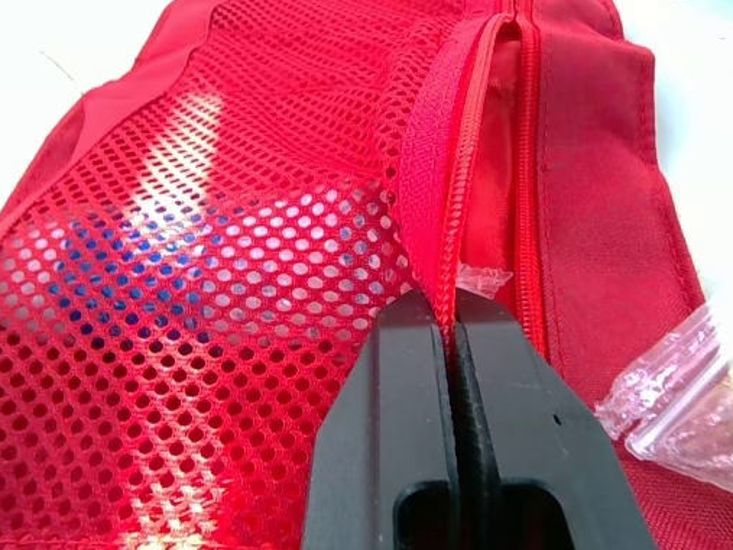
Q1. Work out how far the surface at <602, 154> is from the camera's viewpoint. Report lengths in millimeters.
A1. 145 millimeters.

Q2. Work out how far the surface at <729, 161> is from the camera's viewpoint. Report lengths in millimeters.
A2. 150 millimeters.

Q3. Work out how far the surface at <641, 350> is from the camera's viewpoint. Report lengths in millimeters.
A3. 112 millimeters.

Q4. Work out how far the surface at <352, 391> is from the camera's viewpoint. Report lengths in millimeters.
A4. 69 millimeters.

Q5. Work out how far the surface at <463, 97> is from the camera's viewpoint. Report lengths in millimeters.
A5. 105 millimeters.

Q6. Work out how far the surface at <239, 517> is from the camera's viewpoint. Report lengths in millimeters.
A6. 94 millimeters.

